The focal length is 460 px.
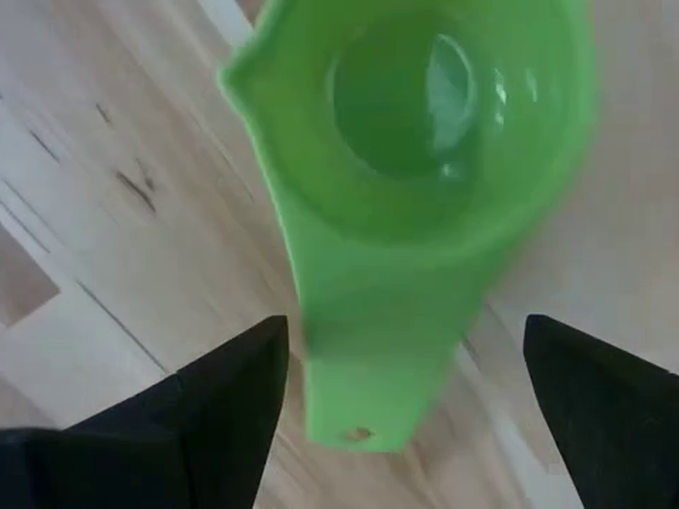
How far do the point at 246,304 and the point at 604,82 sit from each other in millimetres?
118

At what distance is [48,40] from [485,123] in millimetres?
114

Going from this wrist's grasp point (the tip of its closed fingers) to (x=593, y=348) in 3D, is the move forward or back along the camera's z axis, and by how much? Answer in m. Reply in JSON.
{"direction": "back", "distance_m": 0.025}

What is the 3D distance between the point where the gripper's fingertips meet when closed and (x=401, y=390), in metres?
0.026

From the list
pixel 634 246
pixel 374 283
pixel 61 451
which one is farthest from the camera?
pixel 634 246

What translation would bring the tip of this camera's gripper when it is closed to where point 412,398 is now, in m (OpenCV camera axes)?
(0.003, 0.021, 0.021)

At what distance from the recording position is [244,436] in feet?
0.258

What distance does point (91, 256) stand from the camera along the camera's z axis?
0.135 m

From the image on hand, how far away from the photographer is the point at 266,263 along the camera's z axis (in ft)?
0.440

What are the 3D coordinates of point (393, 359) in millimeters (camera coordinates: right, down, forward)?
(15, 28, 120)

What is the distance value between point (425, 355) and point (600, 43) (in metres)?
0.095

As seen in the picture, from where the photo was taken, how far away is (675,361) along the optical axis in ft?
0.455

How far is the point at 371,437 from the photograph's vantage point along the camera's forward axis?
138 millimetres

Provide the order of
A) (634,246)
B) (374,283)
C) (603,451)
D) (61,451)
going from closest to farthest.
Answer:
1. (61,451)
2. (603,451)
3. (374,283)
4. (634,246)

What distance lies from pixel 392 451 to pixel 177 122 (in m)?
0.117

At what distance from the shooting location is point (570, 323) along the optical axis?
136 mm

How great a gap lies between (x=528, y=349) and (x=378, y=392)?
0.142ft

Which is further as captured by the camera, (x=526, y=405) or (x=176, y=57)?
(x=526, y=405)

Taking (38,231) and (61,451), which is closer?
(61,451)

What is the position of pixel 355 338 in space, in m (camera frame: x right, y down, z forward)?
(0.004, 0.021, 0.115)

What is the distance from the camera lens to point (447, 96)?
0.119 meters

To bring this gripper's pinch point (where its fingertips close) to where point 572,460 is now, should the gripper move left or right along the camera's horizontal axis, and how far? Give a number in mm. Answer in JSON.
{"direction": "right", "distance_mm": 27}

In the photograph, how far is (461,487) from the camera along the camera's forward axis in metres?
0.152

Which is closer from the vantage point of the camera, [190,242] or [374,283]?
[374,283]

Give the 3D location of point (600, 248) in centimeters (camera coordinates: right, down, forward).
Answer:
(7.7, -0.2, 13.0)

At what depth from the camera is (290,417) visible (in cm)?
14.7

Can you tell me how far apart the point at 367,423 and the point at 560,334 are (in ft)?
0.217
